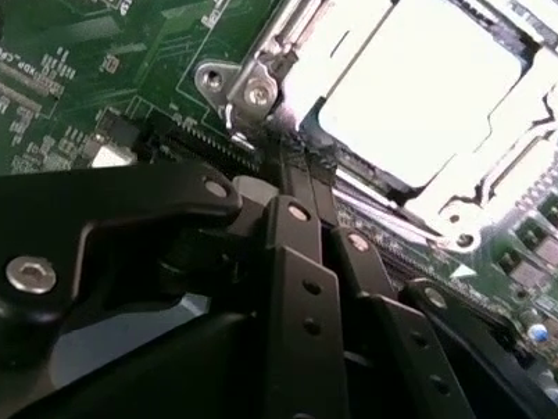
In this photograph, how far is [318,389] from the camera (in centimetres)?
7.1

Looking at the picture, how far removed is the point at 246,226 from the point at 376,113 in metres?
0.06

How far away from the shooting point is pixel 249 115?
0.15m

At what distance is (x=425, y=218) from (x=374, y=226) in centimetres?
1.6

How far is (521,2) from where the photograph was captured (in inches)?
5.61

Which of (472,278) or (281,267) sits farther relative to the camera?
(472,278)

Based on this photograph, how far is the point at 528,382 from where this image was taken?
105 mm

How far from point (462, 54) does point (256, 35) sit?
53 millimetres

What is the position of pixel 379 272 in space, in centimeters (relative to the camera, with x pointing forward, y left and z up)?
(11.7, -2.1, -1.3)

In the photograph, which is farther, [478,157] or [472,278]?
[472,278]

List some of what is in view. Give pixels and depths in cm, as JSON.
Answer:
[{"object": "green motherboard", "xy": [95, 13], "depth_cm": 14.1}]

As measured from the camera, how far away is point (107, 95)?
151 millimetres

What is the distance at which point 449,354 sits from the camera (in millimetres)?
107

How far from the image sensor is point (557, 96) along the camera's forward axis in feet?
0.50

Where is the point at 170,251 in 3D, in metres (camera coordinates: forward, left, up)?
(0.105, 0.021, -0.008)

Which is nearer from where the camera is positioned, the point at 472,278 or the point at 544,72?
the point at 544,72

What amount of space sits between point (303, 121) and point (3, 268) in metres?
0.10

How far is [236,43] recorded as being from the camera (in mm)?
146
